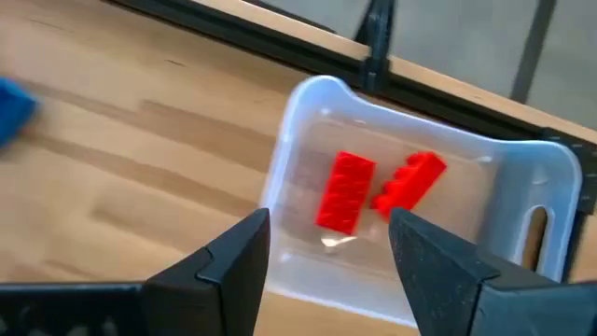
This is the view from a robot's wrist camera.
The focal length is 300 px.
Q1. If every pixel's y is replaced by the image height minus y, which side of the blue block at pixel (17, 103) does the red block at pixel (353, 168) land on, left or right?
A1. right

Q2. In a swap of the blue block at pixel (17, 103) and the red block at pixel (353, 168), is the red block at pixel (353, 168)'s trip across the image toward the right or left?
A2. left

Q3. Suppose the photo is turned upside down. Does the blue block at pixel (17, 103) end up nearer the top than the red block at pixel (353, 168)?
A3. no

